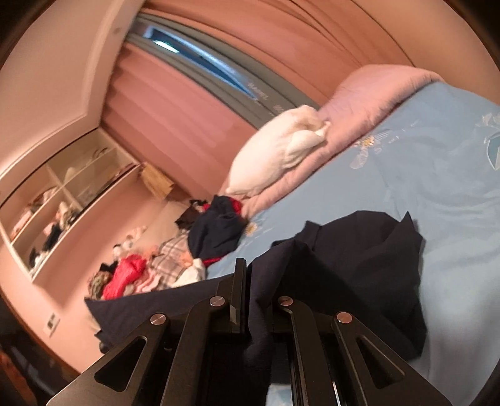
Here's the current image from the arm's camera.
How long is the garment at <214, 236>, measured along its longest visible side?
Answer:
32.1 centimetres
